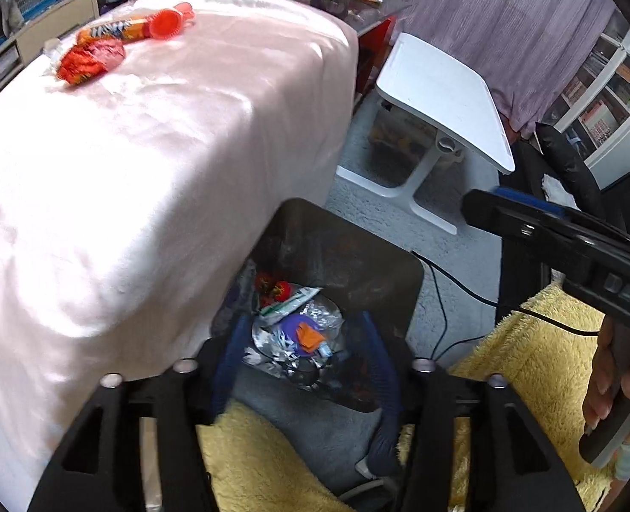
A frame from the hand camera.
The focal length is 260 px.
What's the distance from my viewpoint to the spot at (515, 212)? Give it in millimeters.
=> 92 mm
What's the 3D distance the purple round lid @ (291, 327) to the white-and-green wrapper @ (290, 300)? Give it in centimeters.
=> 4.9 cm
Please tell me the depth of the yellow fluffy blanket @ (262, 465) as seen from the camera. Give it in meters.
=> 0.241 m
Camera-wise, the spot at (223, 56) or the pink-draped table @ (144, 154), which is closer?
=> the pink-draped table @ (144, 154)
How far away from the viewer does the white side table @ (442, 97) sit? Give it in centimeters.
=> 45.1 cm
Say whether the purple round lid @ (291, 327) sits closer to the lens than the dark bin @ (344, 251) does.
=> no
